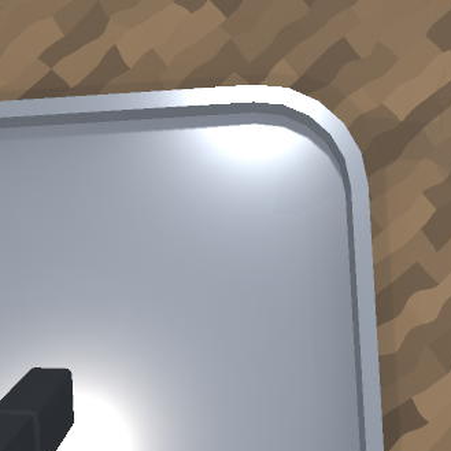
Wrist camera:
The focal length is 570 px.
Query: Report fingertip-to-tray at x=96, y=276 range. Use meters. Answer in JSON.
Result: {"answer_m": 0.132}
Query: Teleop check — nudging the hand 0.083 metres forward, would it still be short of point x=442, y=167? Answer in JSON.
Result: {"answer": true}
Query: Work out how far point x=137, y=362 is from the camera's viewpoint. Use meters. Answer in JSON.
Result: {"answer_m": 0.224}
